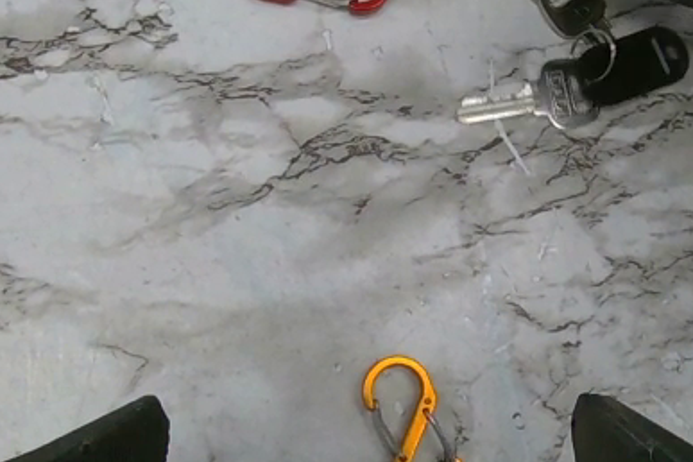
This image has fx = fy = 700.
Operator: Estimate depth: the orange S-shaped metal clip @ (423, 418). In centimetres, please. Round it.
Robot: 22 cm.
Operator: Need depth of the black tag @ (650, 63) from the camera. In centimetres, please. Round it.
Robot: The depth is 25 cm.
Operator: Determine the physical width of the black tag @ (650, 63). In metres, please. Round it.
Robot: Around 0.02 m, I'd say.
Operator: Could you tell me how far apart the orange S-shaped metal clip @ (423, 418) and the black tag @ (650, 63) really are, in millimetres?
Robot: I get 153 mm.
